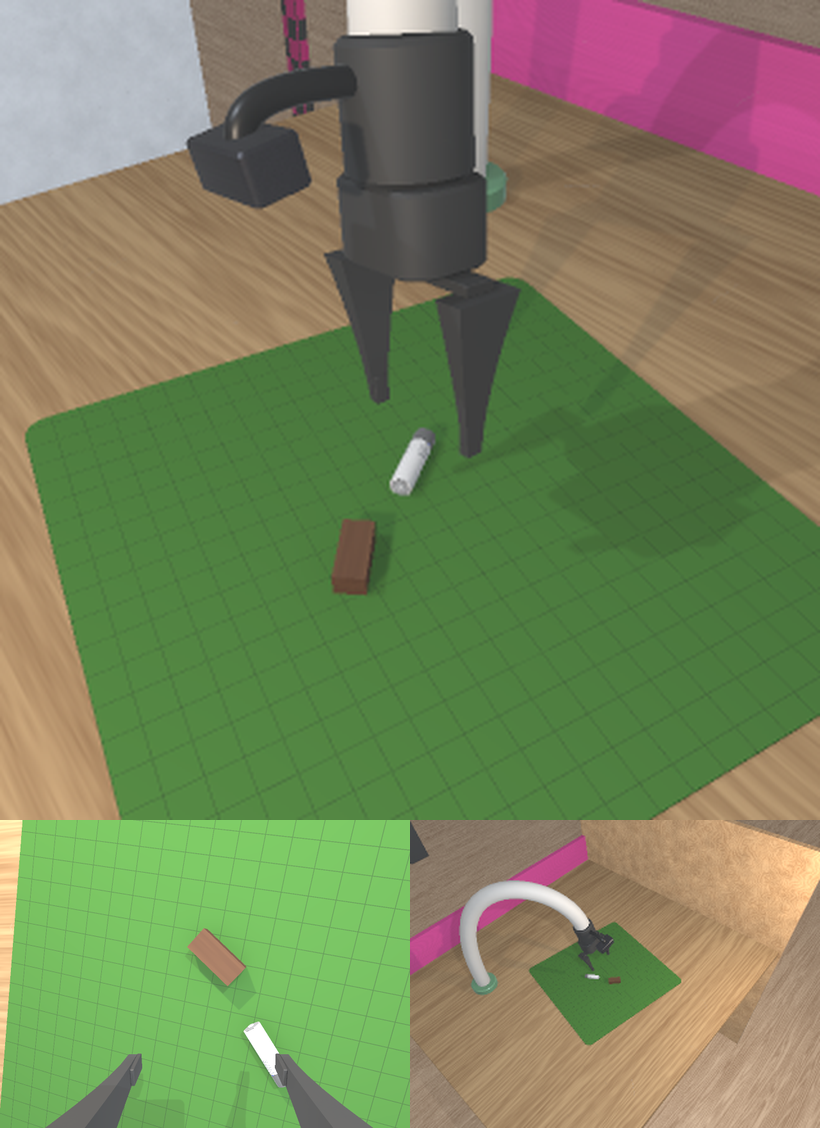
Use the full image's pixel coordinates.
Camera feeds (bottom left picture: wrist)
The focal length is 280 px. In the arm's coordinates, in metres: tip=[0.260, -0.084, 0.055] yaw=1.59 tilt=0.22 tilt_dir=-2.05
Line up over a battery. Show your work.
Battery: at (263, 1048)
Going straight down, the gripper lands at: (225, 1024)
Error right in the picture ~ 0.030 m
Error up in the picture ~ -0.014 m
Picture right, in the arm's axes = (cos(yaw), sin(yaw)) = (cos(1.59), sin(1.59)) = (-0.019, 1.000)
Picture up, in the arm's axes = (-sin(yaw), cos(yaw)) = (-1.000, -0.019)
Move = error right * picture right + error up * picture up = 0.030 * (-0.019, 1.000) + (-0.014) * (-1.000, -0.019) = (0.013, 0.030) m
New position = tip + move = (0.260, -0.084) + (0.013, 0.030) = (0.273, -0.054) m
Distance to move = sqrt(0.013**2 + 0.030**2) = 0.033 m
Lined up already (within 0.02 m)? 0.033 >= 0.02, so no
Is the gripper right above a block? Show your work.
Block: at (217, 956)
Going straight down, the gripper lands at: (225, 1024)
Error right in the picture ~ -0.005 m
Error up in the picture ~ 0.055 m
Picture right, in the arm's axes = (cos(yaw), sin(yaw)) = (cos(1.59), sin(1.59)) = (-0.019, 1.000)
Picture up, in the arm's axes = (-sin(yaw), cos(yaw)) = (-1.000, -0.019)
Move = error right * picture right + error up * picture up = -0.005 * (-0.019, 1.000) + 0.055 * (-1.000, -0.019) = (-0.055, -0.006) m
New position = tip + move = (0.260, -0.084) + (-0.055, -0.006) = (0.205, -0.090) m
Distance to move = sqrt((-0.055)**2 + (-0.006)**2) = 0.055 m
Lined up (within 0.02 m)? 0.055 >= 0.02, so no
